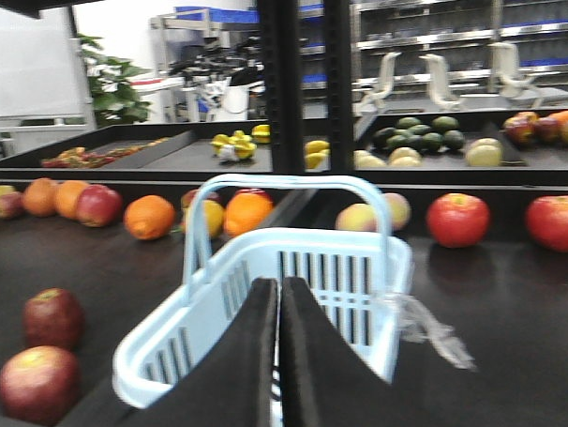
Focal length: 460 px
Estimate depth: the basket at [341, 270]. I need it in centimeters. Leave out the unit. 52.7
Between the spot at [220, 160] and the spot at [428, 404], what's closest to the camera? spot at [428, 404]
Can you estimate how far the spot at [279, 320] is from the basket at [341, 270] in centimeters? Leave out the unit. 43.4
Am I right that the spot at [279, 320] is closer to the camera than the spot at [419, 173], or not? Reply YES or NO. YES
